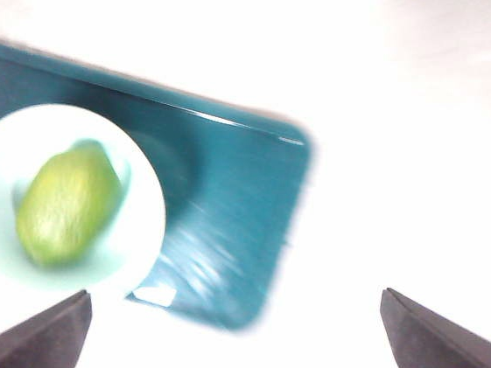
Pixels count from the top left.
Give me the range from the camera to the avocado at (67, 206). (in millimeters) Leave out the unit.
233
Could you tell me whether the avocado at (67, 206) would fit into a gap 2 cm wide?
no
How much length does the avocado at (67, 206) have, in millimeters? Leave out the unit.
79
